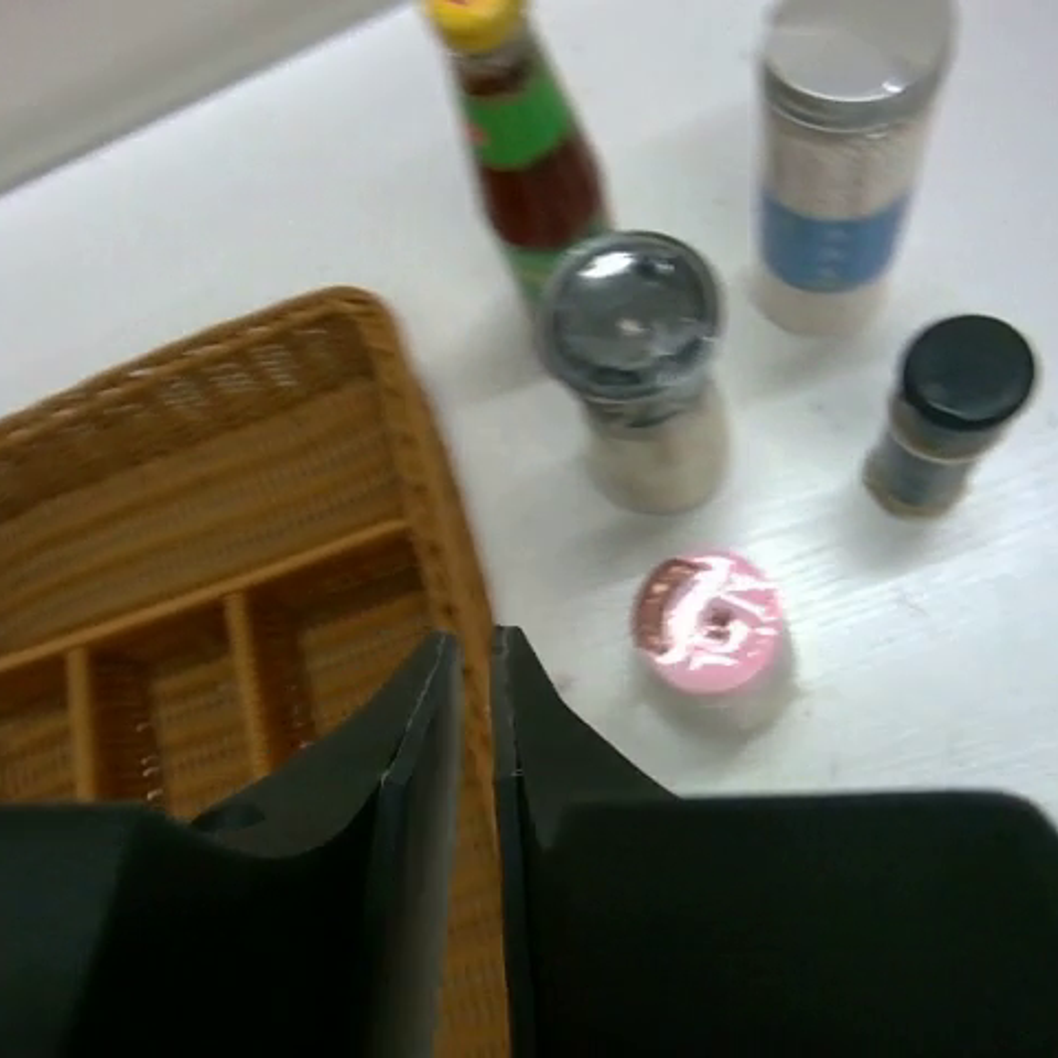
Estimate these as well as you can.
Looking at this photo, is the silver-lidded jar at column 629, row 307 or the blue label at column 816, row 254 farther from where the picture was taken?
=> the blue label
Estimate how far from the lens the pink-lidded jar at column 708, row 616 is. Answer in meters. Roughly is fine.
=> Around 0.28 meters.
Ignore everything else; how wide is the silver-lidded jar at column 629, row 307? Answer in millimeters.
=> 48 millimeters or so.
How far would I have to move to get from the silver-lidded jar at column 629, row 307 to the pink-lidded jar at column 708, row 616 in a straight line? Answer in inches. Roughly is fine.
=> approx 4 inches
